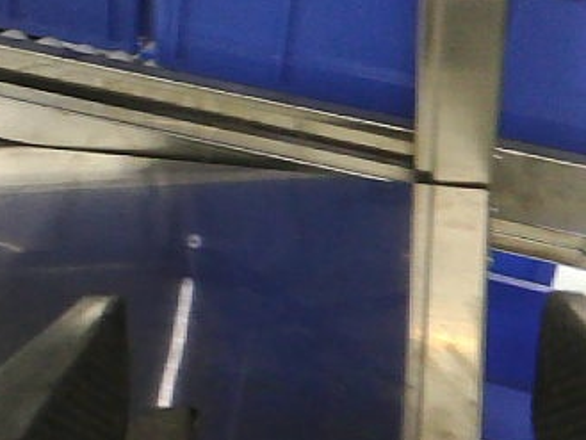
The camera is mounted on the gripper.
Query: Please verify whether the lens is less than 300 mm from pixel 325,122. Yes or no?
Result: no
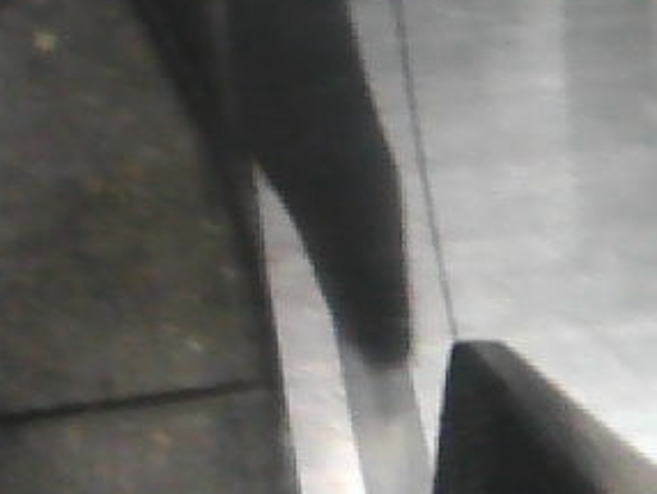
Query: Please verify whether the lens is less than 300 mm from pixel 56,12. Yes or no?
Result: yes
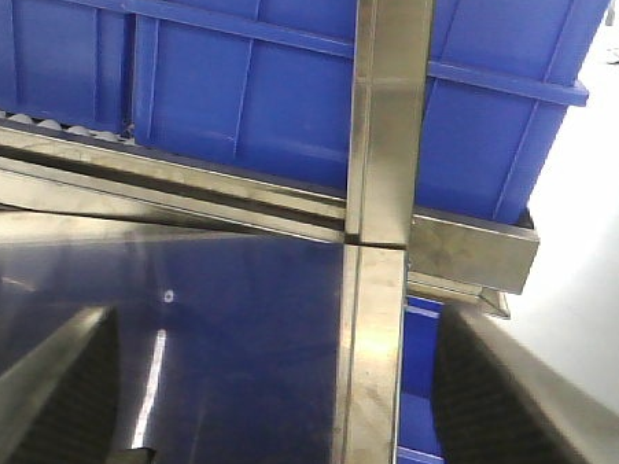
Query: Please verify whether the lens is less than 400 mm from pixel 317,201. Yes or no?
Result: no
